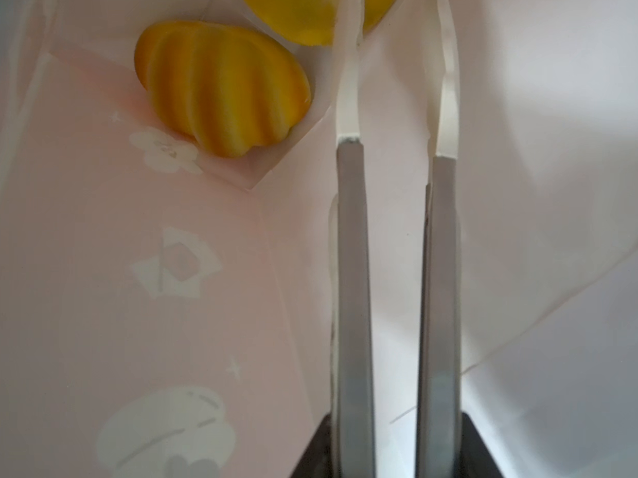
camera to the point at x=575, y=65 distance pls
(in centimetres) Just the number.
11.1
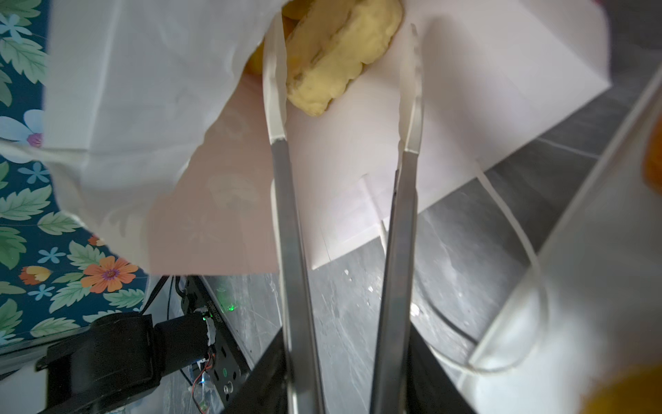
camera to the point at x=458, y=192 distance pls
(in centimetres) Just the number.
15.8
